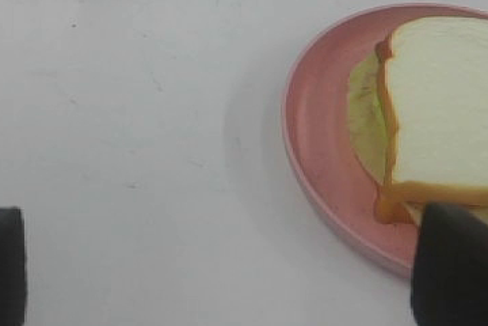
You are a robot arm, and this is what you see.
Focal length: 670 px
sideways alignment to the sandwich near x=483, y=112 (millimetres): right 157
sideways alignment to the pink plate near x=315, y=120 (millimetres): right 69
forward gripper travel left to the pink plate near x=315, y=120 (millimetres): 302
